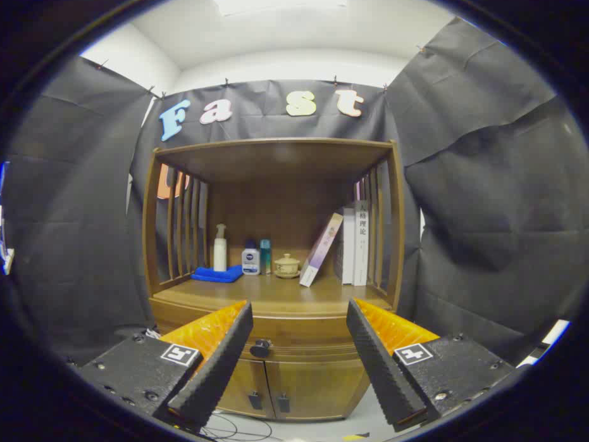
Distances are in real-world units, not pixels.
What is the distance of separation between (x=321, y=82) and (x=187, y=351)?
164.0 cm

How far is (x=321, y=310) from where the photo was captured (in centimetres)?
36.2

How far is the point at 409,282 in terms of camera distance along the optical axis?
36.39 inches

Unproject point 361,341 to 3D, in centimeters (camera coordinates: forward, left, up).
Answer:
(9.9, -4.0, -8.5)

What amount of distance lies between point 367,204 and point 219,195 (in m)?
0.513

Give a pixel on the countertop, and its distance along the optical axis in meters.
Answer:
[270, 296], 0.450 meters

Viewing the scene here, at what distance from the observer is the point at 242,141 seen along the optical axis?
1.219 ft

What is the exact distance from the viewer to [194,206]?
61.3 centimetres

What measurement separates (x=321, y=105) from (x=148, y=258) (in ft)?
4.262

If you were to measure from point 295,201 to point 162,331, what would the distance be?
62.1 centimetres

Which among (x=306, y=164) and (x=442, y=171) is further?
(x=442, y=171)

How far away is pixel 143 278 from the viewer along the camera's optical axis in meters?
0.960

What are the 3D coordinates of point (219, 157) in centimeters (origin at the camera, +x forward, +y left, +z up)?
(43.9, 18.0, 17.3)

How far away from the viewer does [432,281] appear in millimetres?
765

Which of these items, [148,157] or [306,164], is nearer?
[306,164]

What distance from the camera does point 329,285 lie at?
0.538m

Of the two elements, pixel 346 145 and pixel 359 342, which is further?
pixel 346 145

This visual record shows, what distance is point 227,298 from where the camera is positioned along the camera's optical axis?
0.419 m
